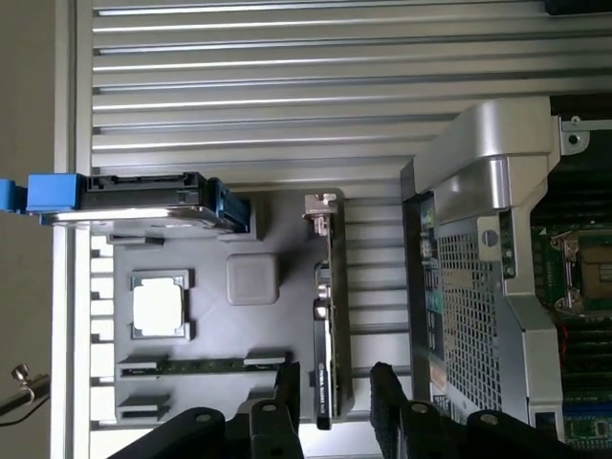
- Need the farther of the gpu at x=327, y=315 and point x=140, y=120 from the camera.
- point x=140, y=120
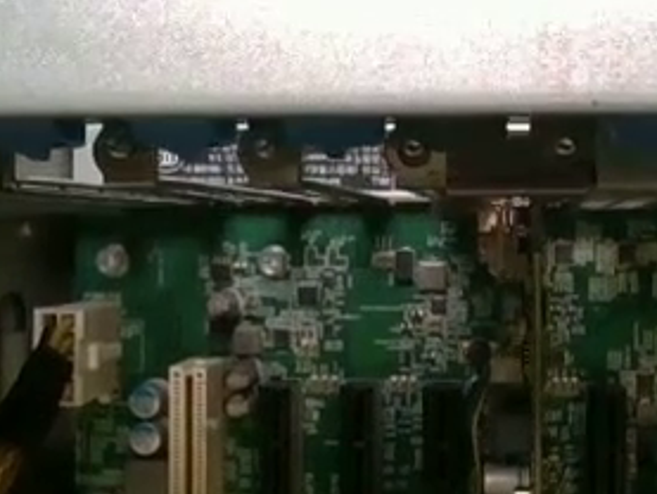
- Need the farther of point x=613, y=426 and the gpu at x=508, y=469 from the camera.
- point x=613, y=426
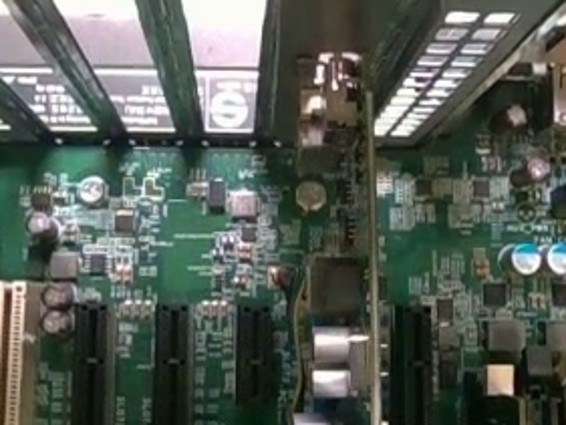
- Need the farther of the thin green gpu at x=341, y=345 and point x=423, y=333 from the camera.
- point x=423, y=333
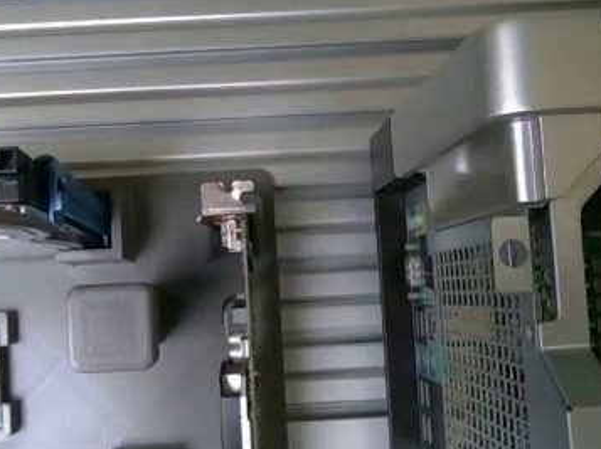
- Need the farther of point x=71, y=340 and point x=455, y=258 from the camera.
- point x=455, y=258
